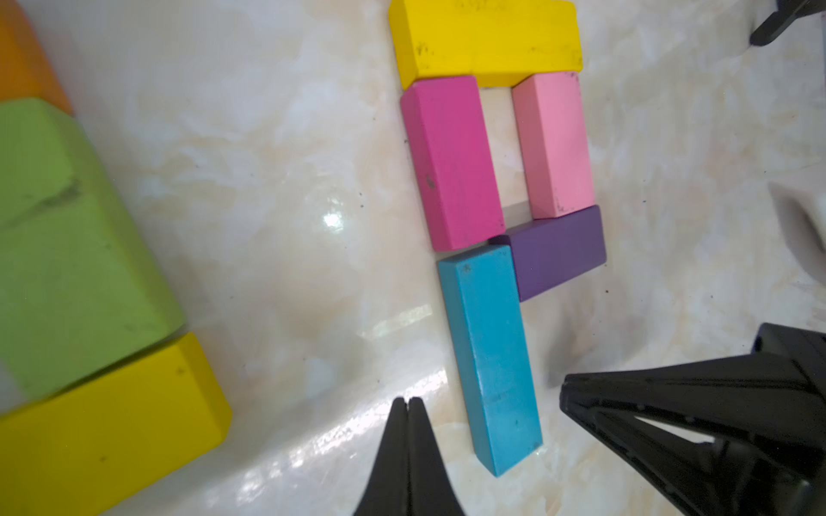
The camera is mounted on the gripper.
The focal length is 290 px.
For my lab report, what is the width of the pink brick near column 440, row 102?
approx. 3.1 centimeters
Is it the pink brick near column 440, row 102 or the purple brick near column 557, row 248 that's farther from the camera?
the purple brick
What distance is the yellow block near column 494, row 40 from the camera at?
approx. 11.4 centimeters
